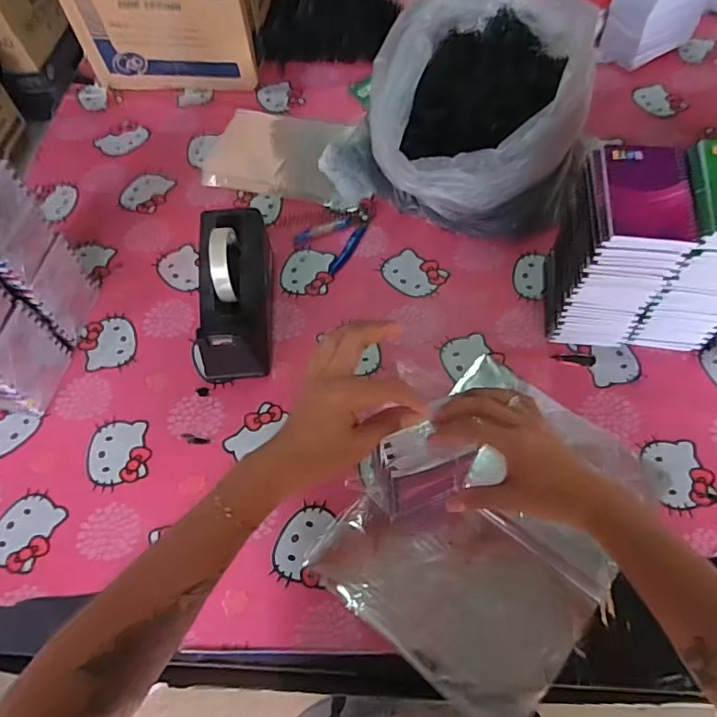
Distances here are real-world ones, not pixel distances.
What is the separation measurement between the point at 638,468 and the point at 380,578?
31.3 cm

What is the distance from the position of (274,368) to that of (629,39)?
813 mm

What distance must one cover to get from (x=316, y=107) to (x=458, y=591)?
34.96 inches

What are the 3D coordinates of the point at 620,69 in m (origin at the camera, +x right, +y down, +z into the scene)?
(0.461, -0.507, 0.948)

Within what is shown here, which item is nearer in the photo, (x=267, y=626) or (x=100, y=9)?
(x=267, y=626)

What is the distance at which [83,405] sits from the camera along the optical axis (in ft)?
2.218

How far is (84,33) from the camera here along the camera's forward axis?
0.938 m

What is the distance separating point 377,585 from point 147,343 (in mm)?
427

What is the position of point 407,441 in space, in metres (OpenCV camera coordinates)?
(0.045, 0.075, 0.473)

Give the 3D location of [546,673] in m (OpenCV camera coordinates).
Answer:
(0.182, 0.305, 0.497)

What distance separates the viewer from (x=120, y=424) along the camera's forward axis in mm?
659

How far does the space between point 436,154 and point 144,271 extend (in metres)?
0.436

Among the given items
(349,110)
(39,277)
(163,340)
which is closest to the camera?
(39,277)

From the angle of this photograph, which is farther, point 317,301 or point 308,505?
point 317,301

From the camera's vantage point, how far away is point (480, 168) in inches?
26.08

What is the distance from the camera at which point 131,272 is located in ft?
2.561

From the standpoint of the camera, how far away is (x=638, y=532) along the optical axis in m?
0.380

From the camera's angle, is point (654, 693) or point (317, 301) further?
point (317, 301)

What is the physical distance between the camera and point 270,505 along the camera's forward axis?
401mm

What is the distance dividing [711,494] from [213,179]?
817mm

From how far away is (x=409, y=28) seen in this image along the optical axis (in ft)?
2.642

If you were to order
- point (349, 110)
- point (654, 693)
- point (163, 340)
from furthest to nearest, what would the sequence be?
point (349, 110) > point (163, 340) > point (654, 693)

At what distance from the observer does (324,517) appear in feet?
1.908
